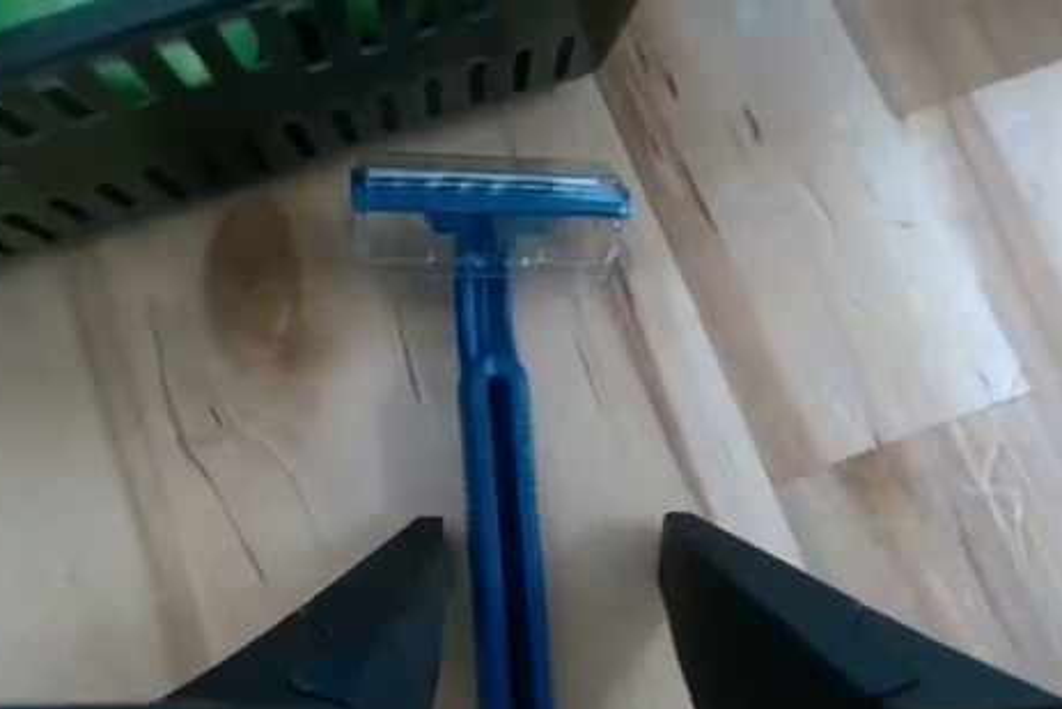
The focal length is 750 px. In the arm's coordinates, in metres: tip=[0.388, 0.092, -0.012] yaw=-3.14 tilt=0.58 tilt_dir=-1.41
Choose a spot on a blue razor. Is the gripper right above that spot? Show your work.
Blue razor: pixel (492, 414)
Where the gripper would land: (566, 541)
Error right in the image ≈ -0.011 m
Error up in the image ≈ 0.018 m
Image right, in the arm's axes = (cos(yaw), sin(yaw)) = (cos(-3.14), sin(-3.14)) = (-1.000, -0.002)
Image up, in the arm's axes = (-sin(yaw), cos(yaw)) = (0.002, -1.000)
Move = error right × image right + error up × image up = -0.011 × (-1.000, -0.002) + 0.018 × (0.002, -1.000) = (0.011, -0.018) m
Goal = tip + move = (0.388, 0.092) + (0.011, -0.018) = (0.399, 0.074) m
Length of the move = √(0.011² + (-0.018)²) = 0.021 m
Lined up (within 0.02 m)? 0.021 ≥ 0.02, so no
